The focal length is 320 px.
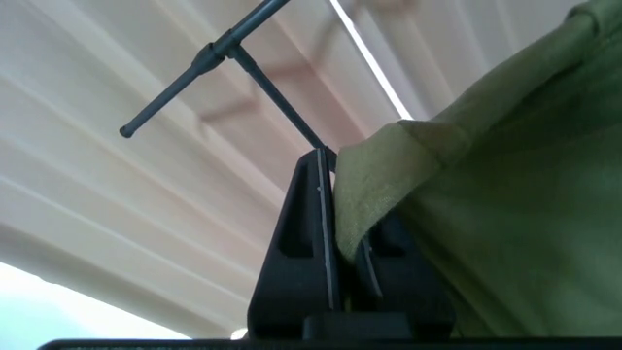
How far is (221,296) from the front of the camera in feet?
4.55

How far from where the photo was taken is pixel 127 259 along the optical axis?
1185mm

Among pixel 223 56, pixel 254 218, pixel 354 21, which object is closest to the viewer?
pixel 223 56

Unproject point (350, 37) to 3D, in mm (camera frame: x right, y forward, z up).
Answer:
(86, 647, 277)

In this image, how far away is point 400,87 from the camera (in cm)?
71.8

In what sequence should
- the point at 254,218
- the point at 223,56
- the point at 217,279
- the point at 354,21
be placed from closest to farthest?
the point at 223,56, the point at 354,21, the point at 254,218, the point at 217,279

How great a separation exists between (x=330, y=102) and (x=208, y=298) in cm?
106.2

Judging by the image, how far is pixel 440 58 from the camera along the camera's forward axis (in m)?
0.71

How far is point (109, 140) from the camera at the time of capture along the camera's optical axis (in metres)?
0.83

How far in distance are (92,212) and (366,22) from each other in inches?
38.53

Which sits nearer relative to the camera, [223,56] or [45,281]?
[223,56]

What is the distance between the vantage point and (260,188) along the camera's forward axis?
3.174ft

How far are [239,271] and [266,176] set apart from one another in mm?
554

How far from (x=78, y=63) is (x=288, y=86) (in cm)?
46.6

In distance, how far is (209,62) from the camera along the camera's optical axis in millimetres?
516

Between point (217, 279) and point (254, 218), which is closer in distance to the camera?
point (254, 218)

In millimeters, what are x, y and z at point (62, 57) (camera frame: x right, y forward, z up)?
(-534, 696, 254)

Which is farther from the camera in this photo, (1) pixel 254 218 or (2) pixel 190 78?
(1) pixel 254 218

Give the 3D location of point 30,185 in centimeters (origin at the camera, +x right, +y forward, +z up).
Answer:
(-80.5, 92.7, -3.2)

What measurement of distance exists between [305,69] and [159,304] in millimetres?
1249

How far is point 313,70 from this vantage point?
2.486 ft

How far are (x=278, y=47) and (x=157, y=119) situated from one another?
36.2cm

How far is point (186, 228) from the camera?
1076mm
